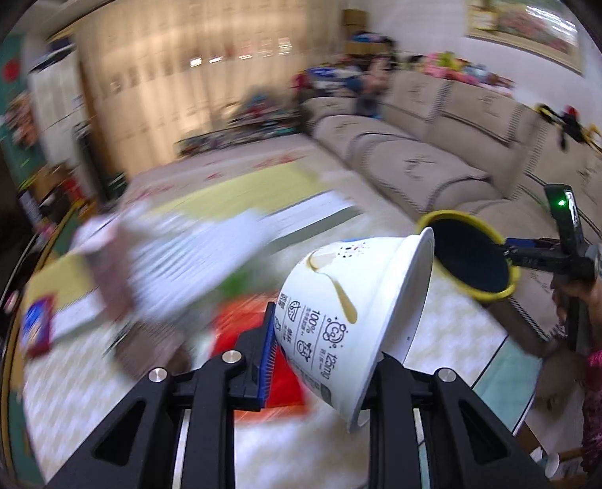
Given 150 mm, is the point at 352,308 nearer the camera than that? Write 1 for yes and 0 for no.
1
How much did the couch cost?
The photo doesn't show what the couch cost, so I can't tell.
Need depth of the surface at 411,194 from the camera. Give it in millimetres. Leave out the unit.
1097
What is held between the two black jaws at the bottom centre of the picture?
A white printed paper cup
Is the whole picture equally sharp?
No, the gripper in front is fairly crisp, but much of the tabletop and the room behind it is blurred.
